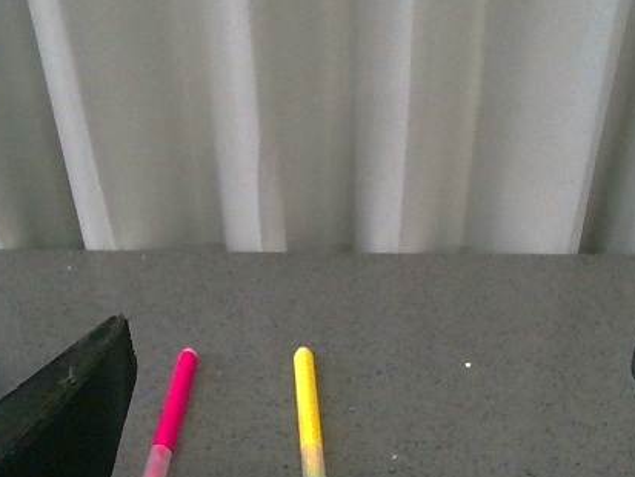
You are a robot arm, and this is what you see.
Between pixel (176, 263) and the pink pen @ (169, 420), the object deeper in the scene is pixel (176, 263).
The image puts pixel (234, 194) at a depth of 25.3 inches.
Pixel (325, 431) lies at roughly 17.9 inches from the camera.
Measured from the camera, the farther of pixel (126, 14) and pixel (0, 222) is pixel (0, 222).
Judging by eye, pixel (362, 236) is 26.3 inches from the camera.
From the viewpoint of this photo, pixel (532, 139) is 23.5 inches away.
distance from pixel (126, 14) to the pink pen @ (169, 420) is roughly 14.1 inches
